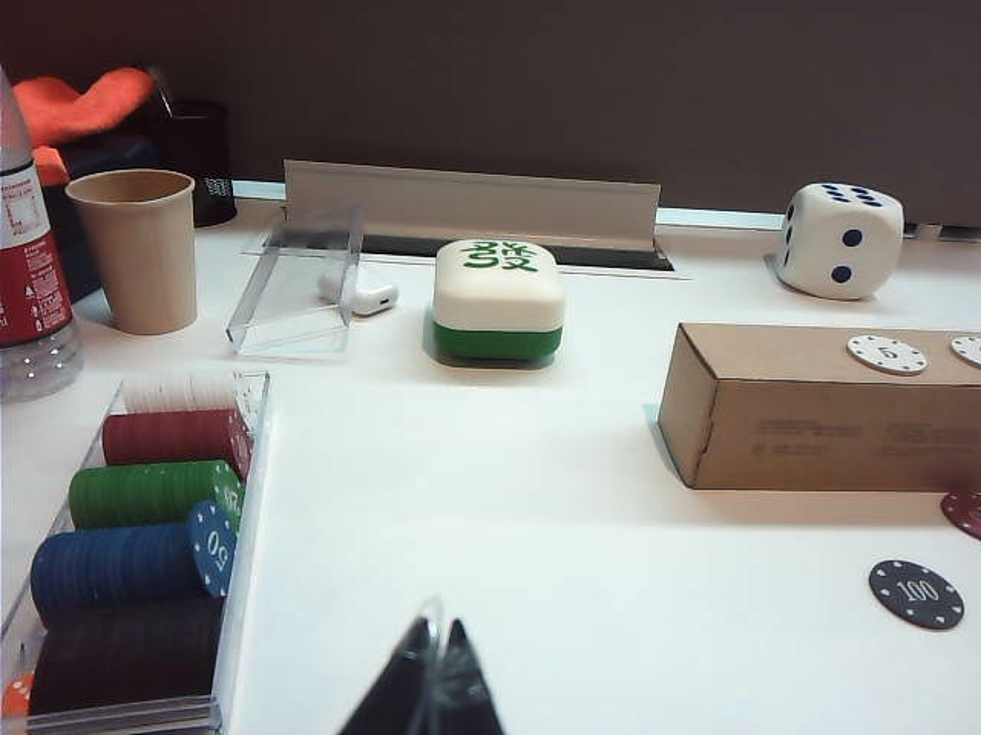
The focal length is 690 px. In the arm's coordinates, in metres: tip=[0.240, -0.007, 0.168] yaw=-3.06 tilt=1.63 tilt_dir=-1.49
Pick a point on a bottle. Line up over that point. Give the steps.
Bottle: pixel (23, 259)
Where the gripper would land: below the picture
Offset right in the picture ≈ -0.239 m
Offset up in the picture ≈ 0.277 m
Picture right, in the arm's axes = (cos(yaw), sin(yaw)) = (cos(-3.06), sin(-3.06)) = (-0.997, -0.082)
Picture up, in the arm's axes = (-sin(yaw), cos(yaw)) = (0.082, -0.997)
Move = offset right × picture right + offset up × picture up = -0.239 × (-0.997, -0.082) + 0.277 × (0.082, -0.997) = (0.261, -0.257) m
New position = tip + move = (0.240, -0.007) + (0.261, -0.257) = (0.501, -0.264) m
Length of the move = √(0.261² + (-0.257)²) = 0.366 m
Lined up to begin with (within 0.02 m)? 0.366 ≥ 0.02, so no
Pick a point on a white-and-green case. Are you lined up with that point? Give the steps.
White-and-green case: pixel (497, 299)
Where the gripper would land: below the picture
Offset right in the picture ≈ 0.005 m
Offset up in the picture ≈ 0.343 m
Picture right, in the arm's axes = (cos(yaw), sin(yaw)) = (cos(-3.06), sin(-3.06)) = (-0.997, -0.082)
Picture up, in the arm's axes = (-sin(yaw), cos(yaw)) = (0.082, -0.997)
Move = offset right × picture right + offset up × picture up = 0.005 × (-0.997, -0.082) + 0.343 × (0.082, -0.997) = (0.023, -0.342) m
New position = tip + move = (0.240, -0.007) + (0.023, -0.342) = (0.263, -0.349) m
Length of the move = √(0.023² + (-0.342)²) = 0.343 m
Lined up (within 0.02 m)? 0.343 ≥ 0.02, so no
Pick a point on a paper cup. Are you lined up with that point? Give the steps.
Paper cup: pixel (134, 250)
Where the gripper would land: below the picture
Offset right in the picture ≈ -0.222 m
Offset up in the picture ≈ 0.353 m
Picture right, in the arm's axes = (cos(yaw), sin(yaw)) = (cos(-3.06), sin(-3.06)) = (-0.997, -0.082)
Picture up, in the arm's axes = (-sin(yaw), cos(yaw)) = (0.082, -0.997)
Move = offset right × picture right + offset up × picture up = -0.222 × (-0.997, -0.082) + 0.353 × (0.082, -0.997) = (0.250, -0.334) m
New position = tip + move = (0.240, -0.007) + (0.250, -0.334) = (0.490, -0.341) m
Length of the move = √(0.250² + (-0.334)²) = 0.417 m
Lined up (within 0.02 m)? 0.417 ≥ 0.02, so no
